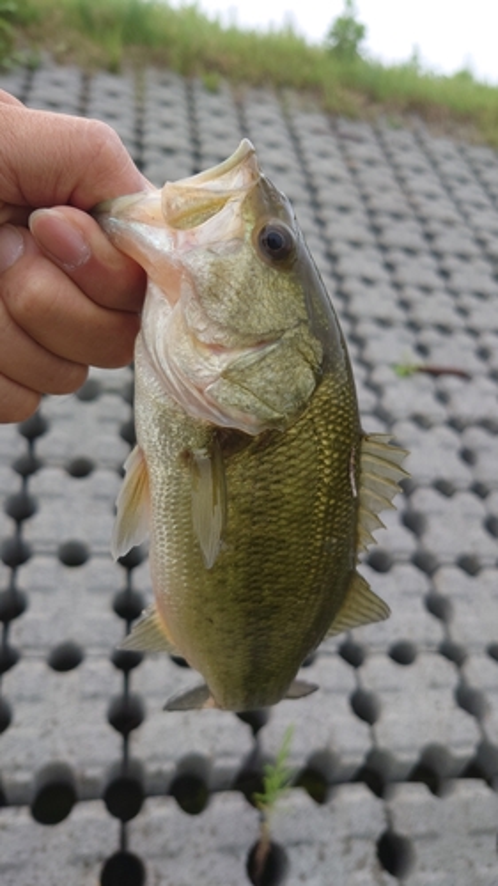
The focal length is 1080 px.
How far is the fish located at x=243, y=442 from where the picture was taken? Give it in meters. 0.240m.
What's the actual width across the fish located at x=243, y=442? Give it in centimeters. Around 5.7cm, I'd say.
